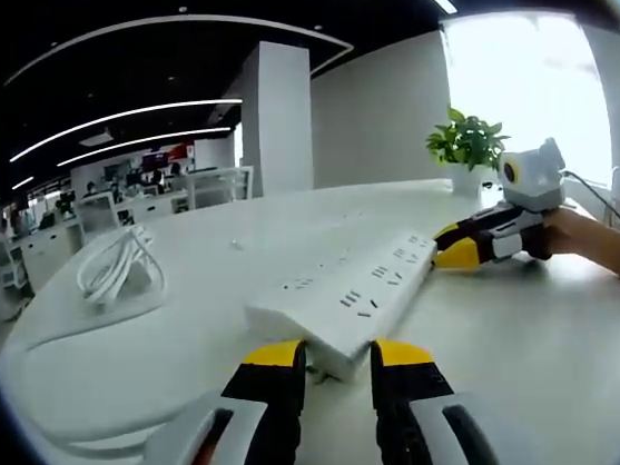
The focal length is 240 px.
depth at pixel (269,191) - 107.7 inches.
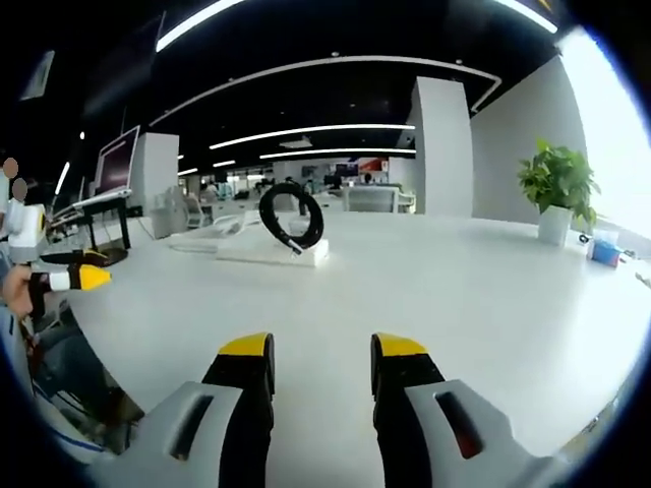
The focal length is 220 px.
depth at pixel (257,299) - 9.5 inches.
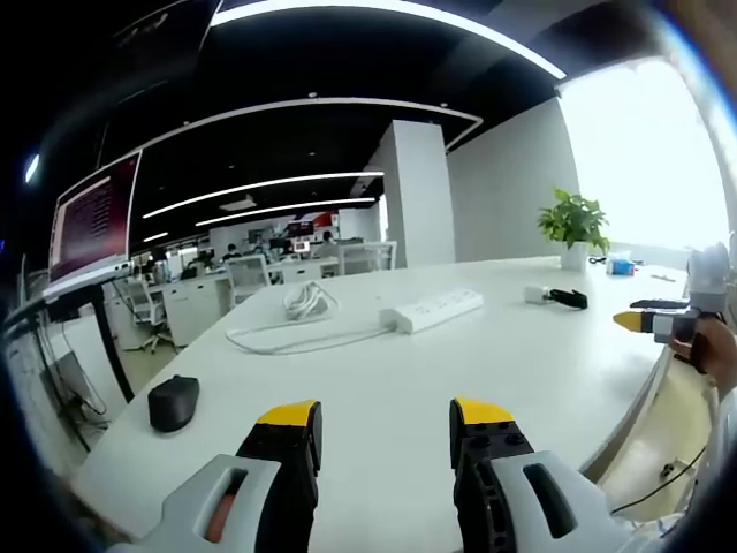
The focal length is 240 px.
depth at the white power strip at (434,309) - 15.7 inches.
